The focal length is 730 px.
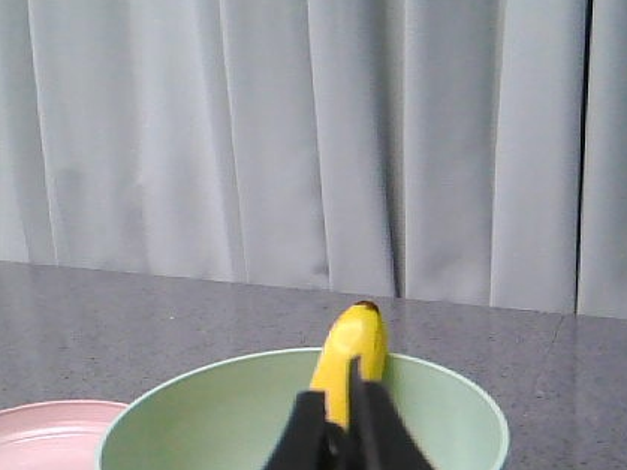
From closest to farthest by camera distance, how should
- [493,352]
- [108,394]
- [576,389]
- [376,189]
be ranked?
[576,389], [108,394], [493,352], [376,189]

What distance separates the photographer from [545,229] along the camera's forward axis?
770 mm

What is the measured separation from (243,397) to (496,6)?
20.02 inches

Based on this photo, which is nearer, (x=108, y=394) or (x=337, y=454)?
(x=337, y=454)

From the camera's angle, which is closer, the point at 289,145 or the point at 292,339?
the point at 292,339

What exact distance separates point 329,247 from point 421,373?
45.5 centimetres

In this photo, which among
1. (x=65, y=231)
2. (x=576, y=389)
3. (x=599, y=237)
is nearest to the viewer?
(x=576, y=389)

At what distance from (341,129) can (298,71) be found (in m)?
0.085

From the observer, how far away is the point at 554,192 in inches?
29.77

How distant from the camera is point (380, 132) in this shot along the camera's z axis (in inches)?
32.65

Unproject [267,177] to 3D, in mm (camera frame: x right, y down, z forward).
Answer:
(-56, -70, 894)

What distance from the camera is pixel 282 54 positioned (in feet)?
2.777

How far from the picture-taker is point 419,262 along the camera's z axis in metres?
0.842

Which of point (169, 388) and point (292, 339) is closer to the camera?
point (169, 388)

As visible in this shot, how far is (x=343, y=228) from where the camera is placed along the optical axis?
2.831ft

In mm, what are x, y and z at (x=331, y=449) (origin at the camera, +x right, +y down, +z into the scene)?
(2, 27, 93)

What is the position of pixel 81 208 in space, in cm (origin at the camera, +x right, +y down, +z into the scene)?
(-32.2, -3.6, 103.4)

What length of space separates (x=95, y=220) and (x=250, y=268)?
0.248m

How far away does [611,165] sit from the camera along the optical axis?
726mm

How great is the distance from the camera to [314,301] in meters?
0.864

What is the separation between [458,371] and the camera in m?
0.653

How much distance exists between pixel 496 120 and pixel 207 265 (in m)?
0.417

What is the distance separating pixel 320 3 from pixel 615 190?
0.365m
